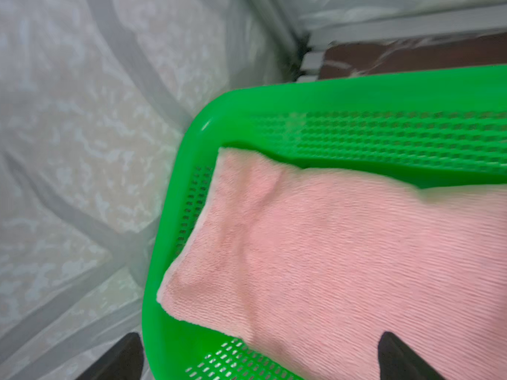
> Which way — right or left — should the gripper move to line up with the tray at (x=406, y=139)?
right
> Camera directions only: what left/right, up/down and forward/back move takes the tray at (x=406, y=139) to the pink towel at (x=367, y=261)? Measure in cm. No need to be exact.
2 to the left, 9 down, 2 forward
